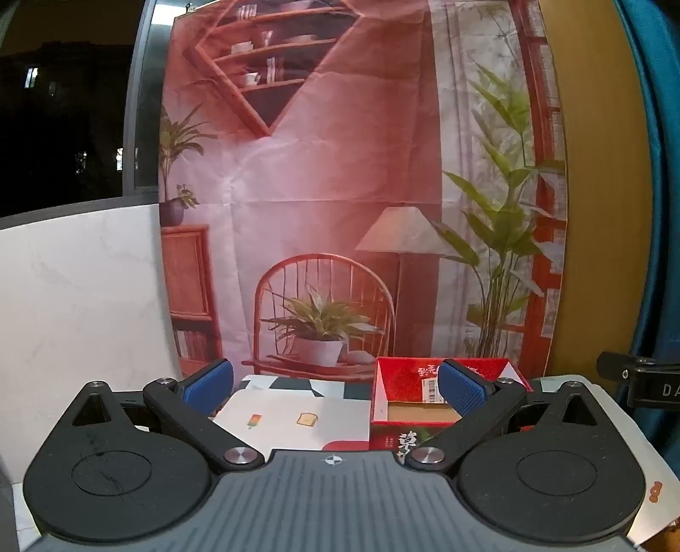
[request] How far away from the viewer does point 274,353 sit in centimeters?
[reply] 95.2
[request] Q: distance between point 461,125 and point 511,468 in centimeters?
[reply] 86.3
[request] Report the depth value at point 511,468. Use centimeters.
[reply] 4.9
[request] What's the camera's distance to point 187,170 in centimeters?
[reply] 85.3
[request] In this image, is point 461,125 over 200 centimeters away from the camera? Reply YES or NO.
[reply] NO.
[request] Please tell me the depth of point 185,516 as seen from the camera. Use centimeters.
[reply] 3.9
